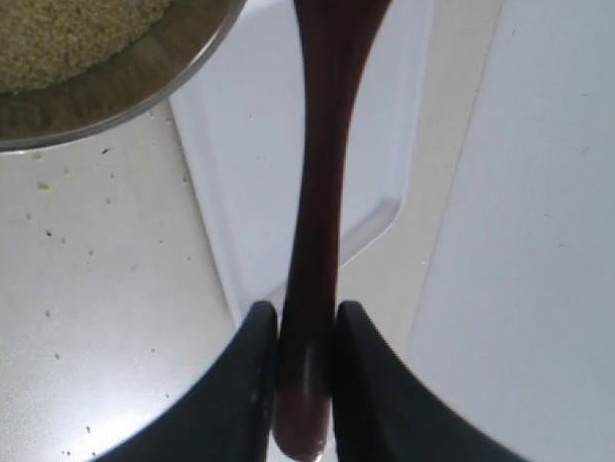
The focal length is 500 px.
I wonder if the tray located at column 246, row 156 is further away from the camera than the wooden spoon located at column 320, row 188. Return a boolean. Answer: True
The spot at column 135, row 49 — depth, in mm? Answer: That's 155 mm.
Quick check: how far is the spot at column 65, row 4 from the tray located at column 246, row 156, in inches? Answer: Best guess: 6.0 in.
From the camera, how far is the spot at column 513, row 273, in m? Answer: Depth: 0.548 m.
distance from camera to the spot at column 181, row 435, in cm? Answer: 6.7 cm from the camera.
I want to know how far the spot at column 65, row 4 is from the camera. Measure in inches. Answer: 5.4 in.
